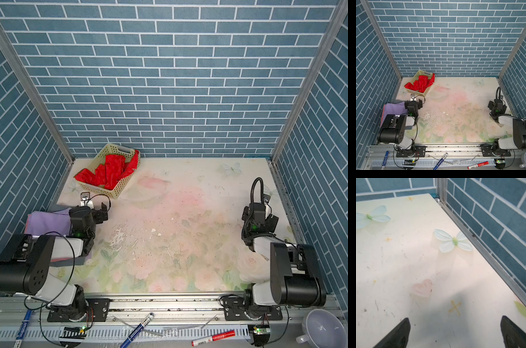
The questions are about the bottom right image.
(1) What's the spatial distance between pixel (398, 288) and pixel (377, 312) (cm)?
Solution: About 4.3 centimeters.
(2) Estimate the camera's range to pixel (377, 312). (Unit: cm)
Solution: About 16.0 centimeters.
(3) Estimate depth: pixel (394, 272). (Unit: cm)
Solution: About 20.0 centimeters.
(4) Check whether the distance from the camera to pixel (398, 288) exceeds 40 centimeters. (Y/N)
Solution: N.
